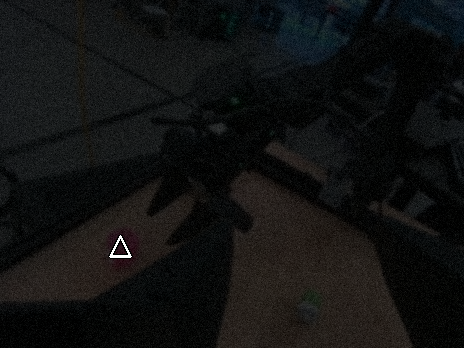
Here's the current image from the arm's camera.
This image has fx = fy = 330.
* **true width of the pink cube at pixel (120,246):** 40 millimeters
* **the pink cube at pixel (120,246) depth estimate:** 424 millimeters
